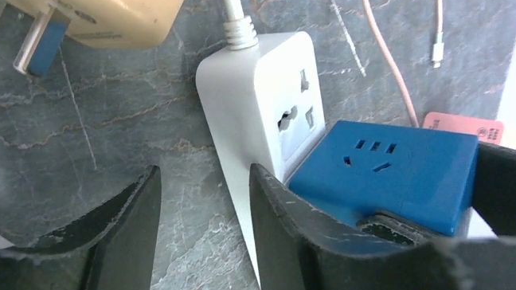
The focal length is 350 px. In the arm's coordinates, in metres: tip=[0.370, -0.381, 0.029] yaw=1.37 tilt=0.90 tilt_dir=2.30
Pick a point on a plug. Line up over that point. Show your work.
Plug: pixel (258, 86)
Going straight down, the gripper lands at: (181, 164)
Offset right in the picture: about 0.009 m
Offset up in the picture: about 0.039 m
Picture right, in the arm's axes = (cos(yaw), sin(yaw)) = (cos(1.37), sin(1.37)) = (0.199, 0.980)
Picture up, in the arm's axes = (-sin(yaw), cos(yaw)) = (-0.980, 0.199)
Move = offset right * picture right + offset up * picture up = 0.009 * (0.199, 0.980) + 0.039 * (-0.980, 0.199) = (-0.036, 0.017) m
Target = tip + move = (0.370, -0.381) + (-0.036, 0.017) = (0.334, -0.364) m
Length of the move = sqrt((-0.036)^2 + 0.017^2) = 0.040 m
Lined up before moving (within 0.02 m)? 0.040 >= 0.02, so no
